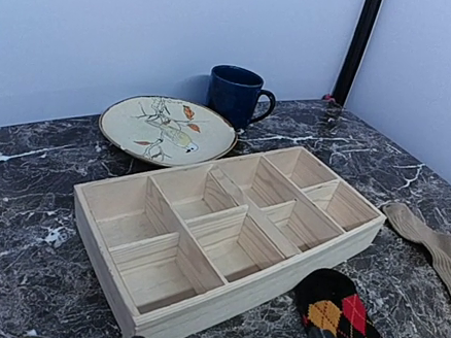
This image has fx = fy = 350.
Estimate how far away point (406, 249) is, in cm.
43.2
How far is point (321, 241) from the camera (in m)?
0.37
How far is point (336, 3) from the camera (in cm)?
72.9
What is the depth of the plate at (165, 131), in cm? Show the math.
Real span ≈ 19.8 cm
Edge pixels: (100, 118), (233, 145)
Span in the image = √((233 − 100)² + (145 − 118)²) = 136 px
Depth = focal length × real span / span in the image = 350 × 19.8 / 136 = 51.0 cm
